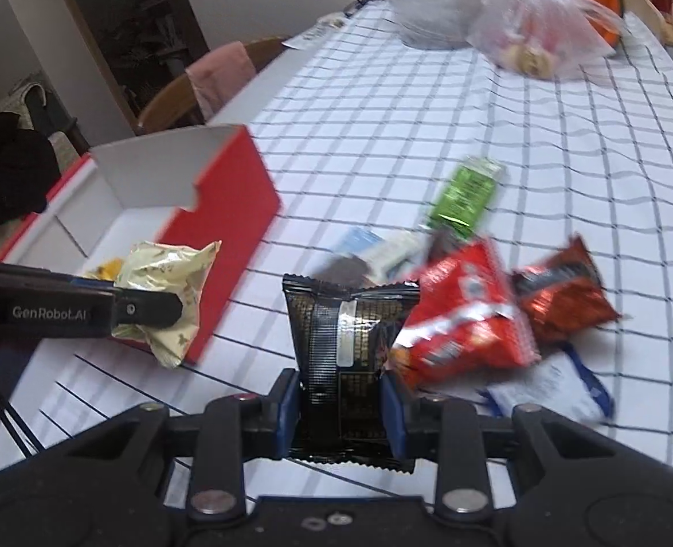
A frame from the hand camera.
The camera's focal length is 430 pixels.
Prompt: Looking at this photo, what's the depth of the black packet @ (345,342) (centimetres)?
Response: 13.5 cm

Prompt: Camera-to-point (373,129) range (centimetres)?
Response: 53.5 cm

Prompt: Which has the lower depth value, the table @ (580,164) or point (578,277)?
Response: point (578,277)

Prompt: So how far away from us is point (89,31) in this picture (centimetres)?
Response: 170.7 cm

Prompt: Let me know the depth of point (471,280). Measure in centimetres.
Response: 28.5 cm

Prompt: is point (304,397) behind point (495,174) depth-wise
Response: nope

